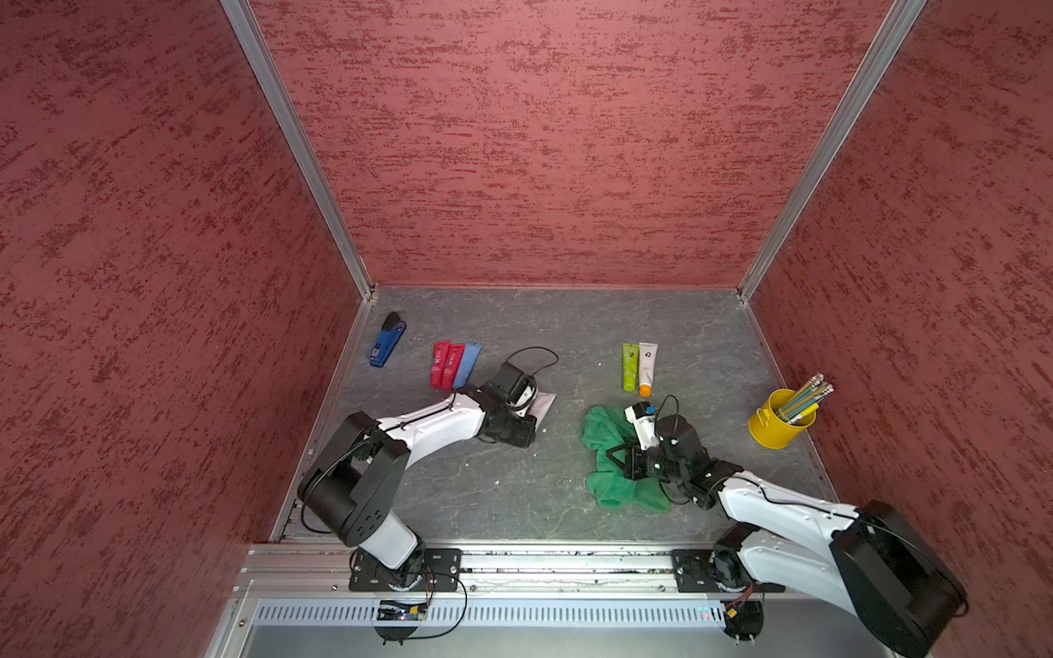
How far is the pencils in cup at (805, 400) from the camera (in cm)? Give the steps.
Actual span ~ 11.6 cm
Edges: (784, 420), (826, 381)
Apparent span = sqrt((826 - 784)**2 + (420 - 381)**2) = 57 px
Focal length ~ 400 px
Distance from the camera = focal length * actual span / apparent span = 400 * 11.6 / 57 = 81.4 cm
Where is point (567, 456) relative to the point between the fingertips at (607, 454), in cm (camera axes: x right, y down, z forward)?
-8.5, 1.5, 3.2
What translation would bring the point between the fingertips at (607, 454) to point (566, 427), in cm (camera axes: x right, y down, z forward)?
-8.5, -3.8, 7.6
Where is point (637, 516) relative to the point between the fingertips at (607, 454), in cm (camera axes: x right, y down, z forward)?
5.3, 11.5, -4.6
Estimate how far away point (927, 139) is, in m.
0.69
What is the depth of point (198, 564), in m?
0.66
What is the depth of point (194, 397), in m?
0.65
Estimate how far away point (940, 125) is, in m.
0.67
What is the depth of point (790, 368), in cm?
106.3
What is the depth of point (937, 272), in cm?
67.3
